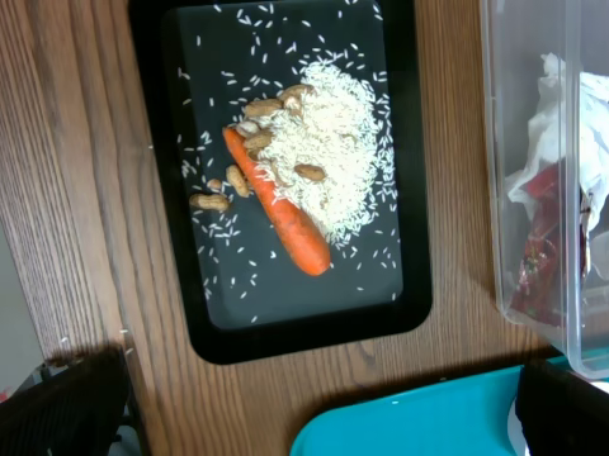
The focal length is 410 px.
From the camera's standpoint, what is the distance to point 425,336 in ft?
1.200

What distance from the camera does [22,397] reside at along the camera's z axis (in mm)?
71

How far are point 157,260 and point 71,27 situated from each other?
17.3 centimetres

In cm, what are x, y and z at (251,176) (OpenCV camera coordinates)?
(-3.8, -3.7, 30.1)

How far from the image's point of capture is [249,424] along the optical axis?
1.183 feet

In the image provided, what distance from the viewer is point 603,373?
0.263 meters

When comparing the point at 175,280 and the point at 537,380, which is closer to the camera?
the point at 537,380

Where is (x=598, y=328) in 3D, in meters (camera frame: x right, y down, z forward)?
(0.280, 0.096, 0.375)

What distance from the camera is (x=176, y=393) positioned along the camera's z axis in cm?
34.7

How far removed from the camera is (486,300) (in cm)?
36.7

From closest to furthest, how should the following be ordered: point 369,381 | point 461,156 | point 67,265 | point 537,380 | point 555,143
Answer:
point 537,380 → point 555,143 → point 67,265 → point 461,156 → point 369,381

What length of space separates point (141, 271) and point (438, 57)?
0.288 meters

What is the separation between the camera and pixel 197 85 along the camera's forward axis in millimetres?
303

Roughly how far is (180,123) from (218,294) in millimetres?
135

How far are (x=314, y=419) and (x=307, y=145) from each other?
0.240 meters

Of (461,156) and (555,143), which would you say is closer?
(555,143)

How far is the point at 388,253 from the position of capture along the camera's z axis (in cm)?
34.5

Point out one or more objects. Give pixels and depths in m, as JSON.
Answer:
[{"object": "carrot", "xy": [278, 204], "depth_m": 0.303}]
